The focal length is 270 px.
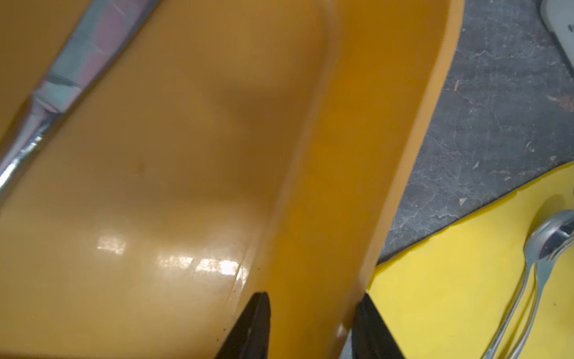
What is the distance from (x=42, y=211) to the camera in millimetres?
116

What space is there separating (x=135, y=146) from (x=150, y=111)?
0.61 inches

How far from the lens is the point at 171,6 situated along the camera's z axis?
11.0 cm

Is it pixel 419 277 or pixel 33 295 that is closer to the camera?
pixel 33 295

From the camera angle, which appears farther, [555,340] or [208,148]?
[555,340]

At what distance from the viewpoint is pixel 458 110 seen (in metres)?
0.16

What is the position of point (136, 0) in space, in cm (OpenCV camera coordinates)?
(-5.9, -6.6, 10.5)

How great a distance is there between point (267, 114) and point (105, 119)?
67 mm

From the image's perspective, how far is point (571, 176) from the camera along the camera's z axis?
7.62 inches

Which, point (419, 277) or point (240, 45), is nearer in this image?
point (240, 45)

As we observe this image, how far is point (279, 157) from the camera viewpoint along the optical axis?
0.438 ft

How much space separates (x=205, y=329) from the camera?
0.14 m

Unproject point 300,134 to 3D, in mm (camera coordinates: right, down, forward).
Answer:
(7, -22, 134)

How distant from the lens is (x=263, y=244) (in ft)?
0.46

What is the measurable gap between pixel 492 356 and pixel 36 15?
33.8 centimetres

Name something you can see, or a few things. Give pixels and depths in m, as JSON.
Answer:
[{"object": "knife", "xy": [95, 43], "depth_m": 0.105}]

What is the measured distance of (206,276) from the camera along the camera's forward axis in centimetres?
13.9

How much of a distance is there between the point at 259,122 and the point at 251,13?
0.05 m
